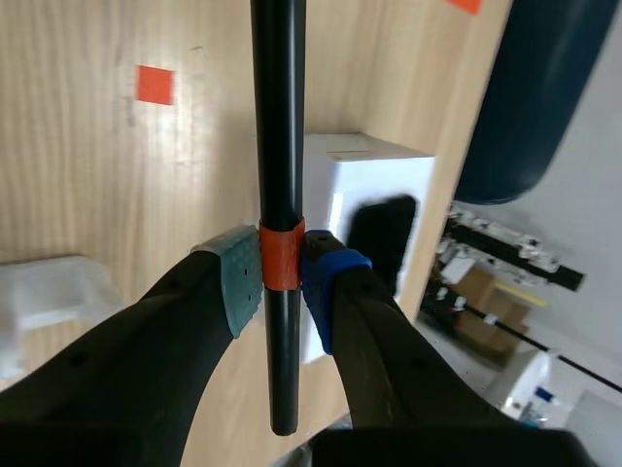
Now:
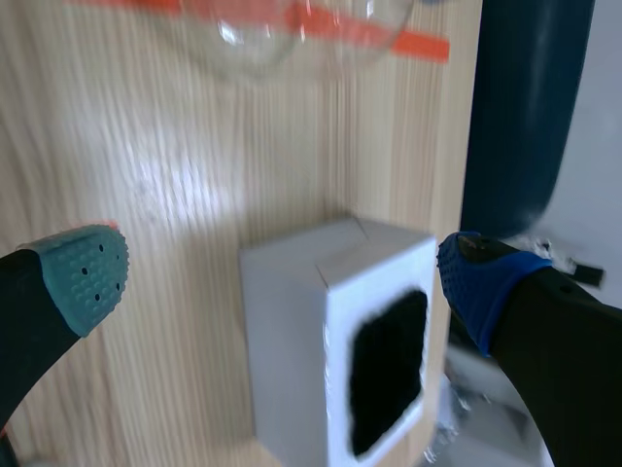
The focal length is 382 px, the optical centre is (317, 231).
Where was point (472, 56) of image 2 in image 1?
[501, 17]
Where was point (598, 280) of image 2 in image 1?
[575, 283]
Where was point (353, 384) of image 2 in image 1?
hidden
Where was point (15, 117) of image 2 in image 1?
out of view
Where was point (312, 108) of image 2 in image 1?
[349, 21]
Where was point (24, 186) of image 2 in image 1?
[108, 15]
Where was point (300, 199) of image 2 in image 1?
[323, 104]
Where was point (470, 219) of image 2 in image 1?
[469, 176]
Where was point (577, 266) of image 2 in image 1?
[560, 266]
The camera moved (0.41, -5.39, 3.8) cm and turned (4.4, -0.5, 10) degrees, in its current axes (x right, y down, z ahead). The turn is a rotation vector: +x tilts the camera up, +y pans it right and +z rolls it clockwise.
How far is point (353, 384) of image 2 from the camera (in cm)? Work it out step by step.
Same point in image 1: hidden, so can't triangulate
Estimated depth ≈ 21.8 cm
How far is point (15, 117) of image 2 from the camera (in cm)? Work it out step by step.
Same point in image 1: out of view, so can't triangulate
Estimated depth ≈ 14.8 cm
